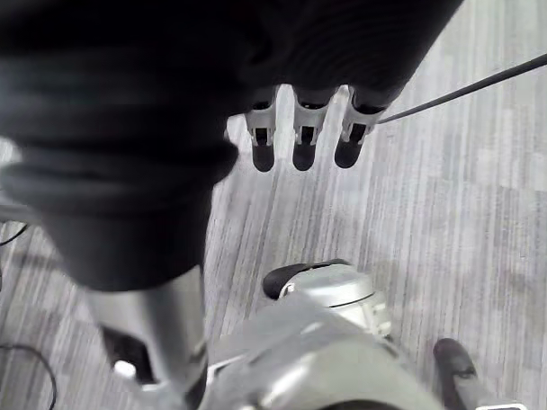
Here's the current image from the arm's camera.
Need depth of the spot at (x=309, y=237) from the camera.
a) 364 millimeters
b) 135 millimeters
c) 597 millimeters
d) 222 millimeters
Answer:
c)
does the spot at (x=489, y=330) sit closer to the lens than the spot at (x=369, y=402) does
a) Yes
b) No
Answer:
b)
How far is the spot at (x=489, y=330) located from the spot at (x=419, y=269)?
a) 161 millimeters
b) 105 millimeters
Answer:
a)
